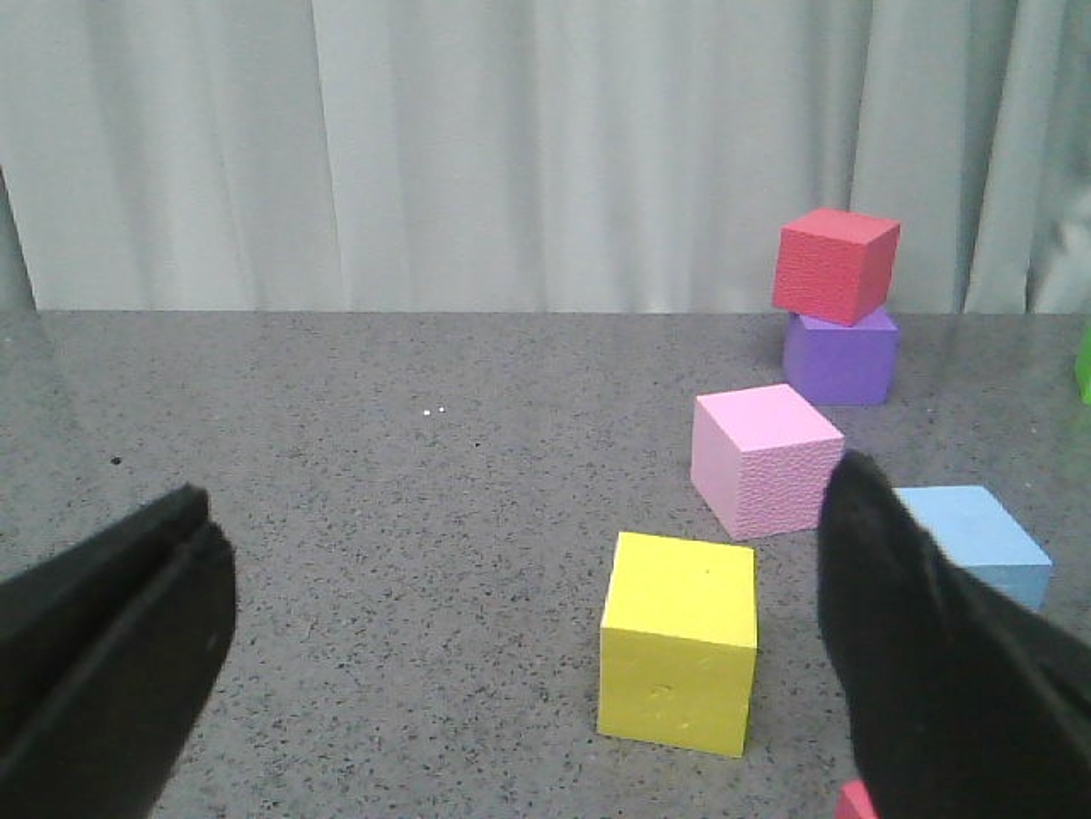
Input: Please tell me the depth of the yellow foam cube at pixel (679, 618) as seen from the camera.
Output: approximately 32.9 centimeters
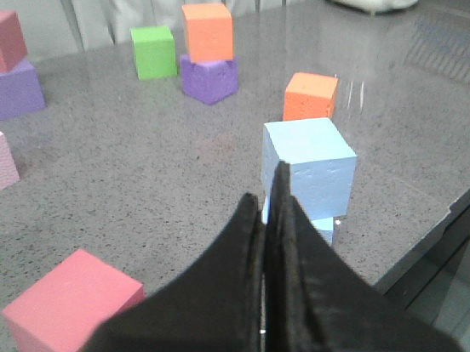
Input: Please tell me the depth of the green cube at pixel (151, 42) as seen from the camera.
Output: approximately 63.6 centimeters
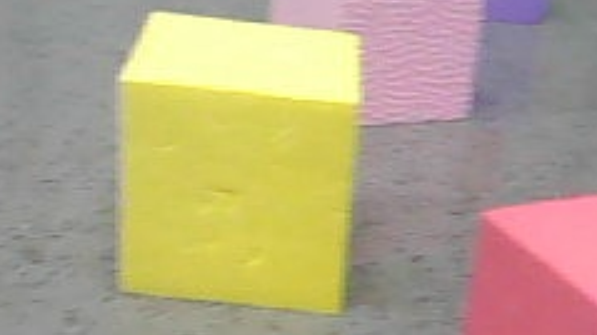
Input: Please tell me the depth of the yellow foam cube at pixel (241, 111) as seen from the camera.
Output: approximately 30.5 centimeters
